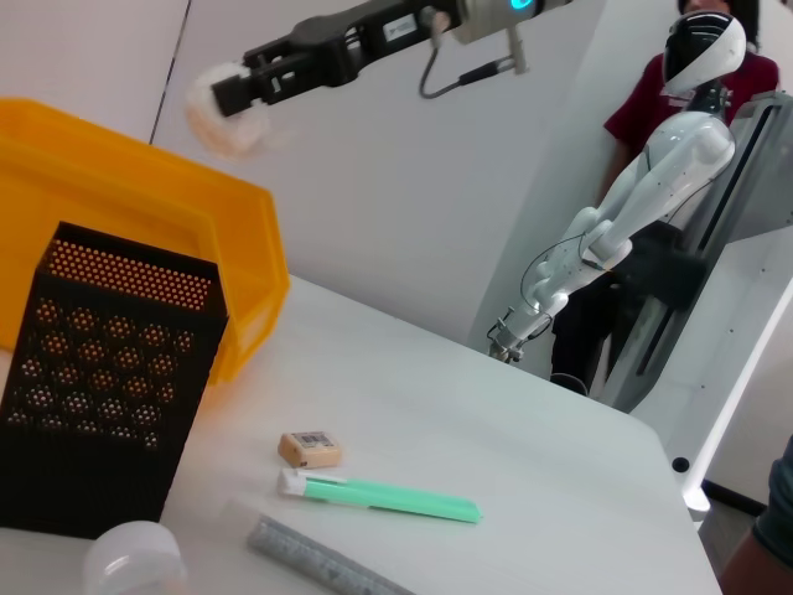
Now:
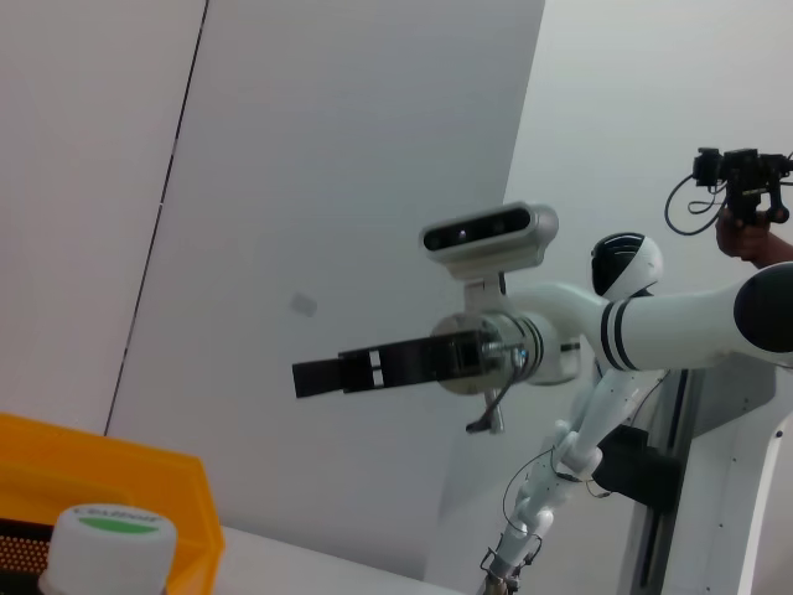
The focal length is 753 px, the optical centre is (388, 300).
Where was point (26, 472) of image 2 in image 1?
[94, 177]
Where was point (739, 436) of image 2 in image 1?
[775, 248]
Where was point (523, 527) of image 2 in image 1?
[536, 305]
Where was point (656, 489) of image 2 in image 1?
[675, 287]
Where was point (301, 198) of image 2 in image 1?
out of view
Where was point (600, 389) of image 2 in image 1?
[646, 181]
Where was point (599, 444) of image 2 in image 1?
[631, 236]
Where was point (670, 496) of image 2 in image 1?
[688, 296]
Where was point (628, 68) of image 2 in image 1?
out of view
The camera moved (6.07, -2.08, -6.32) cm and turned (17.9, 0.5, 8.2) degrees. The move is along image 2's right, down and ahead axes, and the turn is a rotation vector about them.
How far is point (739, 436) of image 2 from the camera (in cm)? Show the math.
Same point in image 1: (775, 248)
Lens distortion: small
Corrected for the turn = (775, 248) rotated by (-17.9, -0.5, -8.2) degrees = (778, 430)
Disparity in x = 778 - 739 = 39 px
Pixels from centre = 778 - 388 = 390 px
Depth = (focal length * move right - pixels from centre * move ahead) / disparity = (753 * 6.07 - 390 * (-6.32)) / 39 = (4570.71 - (-2464.8)) / 39 = 7035.51 / 39 = 180.4 cm
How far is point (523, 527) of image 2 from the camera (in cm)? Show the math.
Same point in image 1: (536, 305)
Lens distortion: small
Corrected for the turn = (536, 305) rotated by (-17.9, -0.5, -8.2) degrees = (553, 525)
Disparity in x = 553 - 523 = 30 px
Pixels from centre = 553 - 388 = 165 px
Depth = (focal length * move right - pixels from centre * move ahead) / disparity = (753 * 6.07 - 165 * (-6.32)) / 30 = (4570.71 - (-1042.8)) / 30 = 5613.51 / 30 = 187.1 cm
